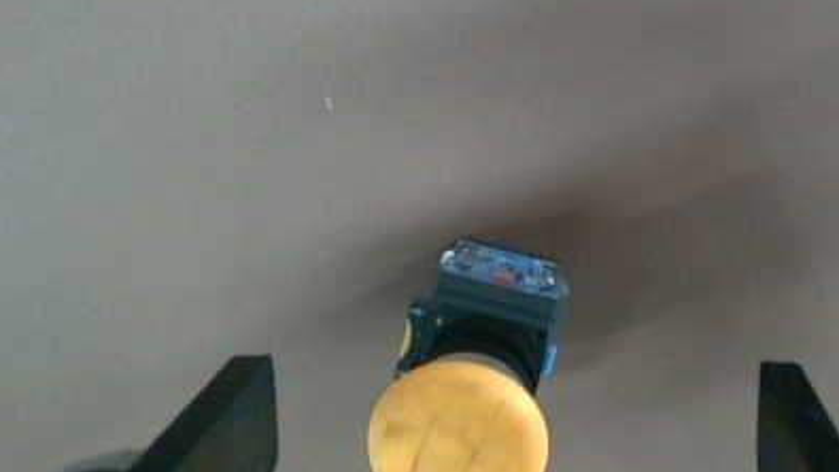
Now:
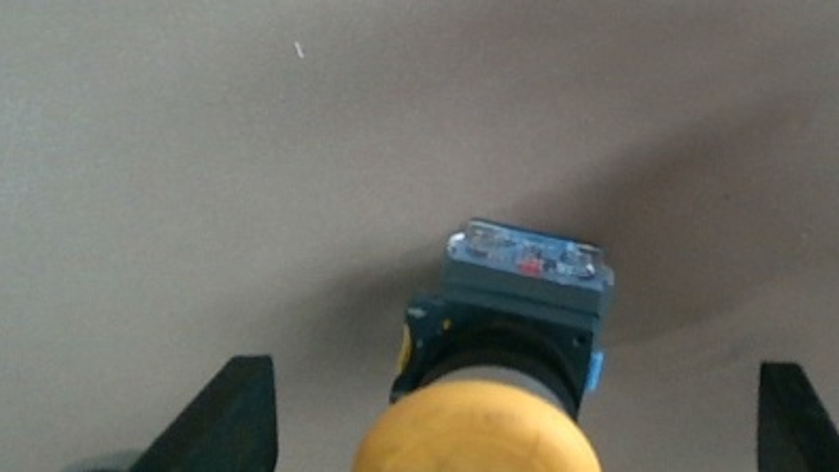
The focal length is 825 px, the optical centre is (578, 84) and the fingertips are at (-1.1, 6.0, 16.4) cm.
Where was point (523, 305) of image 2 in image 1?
[497, 308]
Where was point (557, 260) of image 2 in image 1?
[525, 274]
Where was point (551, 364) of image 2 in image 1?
[516, 353]
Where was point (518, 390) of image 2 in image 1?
[490, 369]
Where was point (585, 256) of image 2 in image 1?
[547, 271]
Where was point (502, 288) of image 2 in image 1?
[482, 295]
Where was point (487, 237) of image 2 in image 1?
[471, 253]
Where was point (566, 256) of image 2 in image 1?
[532, 270]
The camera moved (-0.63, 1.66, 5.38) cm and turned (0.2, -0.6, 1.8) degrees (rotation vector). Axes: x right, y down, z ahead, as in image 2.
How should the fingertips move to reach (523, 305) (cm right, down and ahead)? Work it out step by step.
Same point in image 1: (497, 308)
Lens distortion: small
Corrected for the turn = (497, 308) rotated by (-0.2, 0.6, -1.8) degrees = (513, 313)
Disparity in x = 513 - 523 = -10 px
Pixels from centre = 513 - 578 = -65 px
Depth = (focal length × move right - pixels from centre × move ahead) / disparity = (825 × (-0.63) - (-65) × 5.38) / (-10) = (-519.75 - (-349.7)) / (-10) = -170.05 / (-10) = 17.0 cm
Right of the camera = (x - centre x) × depth / focal length = (523 - 578) × 17.0 / 825 = -1.1 cm
Down from the camera = (y - centre y) × depth / focal length = (305 - 84) × 17.0 / 825 = 4.6 cm
Offset = (right, down, depth) - fingertips = (-1.1, 4.6, 17.0) - (-1.1, 6.0, 16.4) = (0.0, -1.4, 0.6) cm
Between the fingers? maybe
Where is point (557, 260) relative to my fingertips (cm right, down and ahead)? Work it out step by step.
Same point in image 1: (525, 274)
Lens distortion: small
Corrected for the turn = (525, 274) rotated by (-0.2, 0.6, -1.8) degrees = (540, 278)
Disparity in y = 278 - 260 = 18 px
Pixels from centre = 278 - 84 = 194 px
Depth = (focal length × move down - pixels from centre × move ahead) / disparity = (825 × 1.66 - 194 × 5.38) / 18 = (1369.5 - 1043.72) / 18 = 325.78 / 18 = 18.1 cm
Right of the camera = (x - centre x) × depth / focal length = (557 - 578) × 18.1 / 825 = -0.5 cm
Down from the camera = (y - centre y) × depth / focal length = (260 - 84) × 18.1 / 825 = 3.9 cm
Offset = (right, down, depth) - fingertips = (-0.5, 3.9, 18.1) - (-1.1, 6.0, 16.4) = (0.6, -2.1, 1.7) cm
Between the fingers? no
